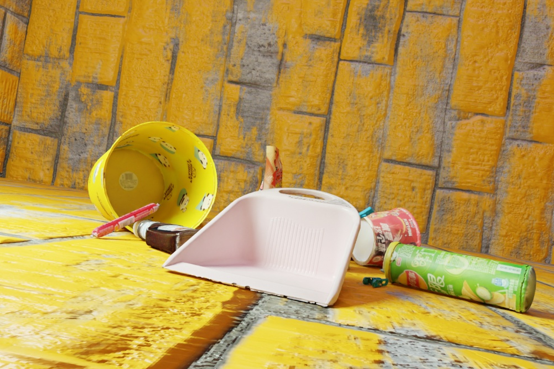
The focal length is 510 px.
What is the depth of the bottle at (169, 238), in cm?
87.2
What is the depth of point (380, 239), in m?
1.048
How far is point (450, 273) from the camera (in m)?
0.767
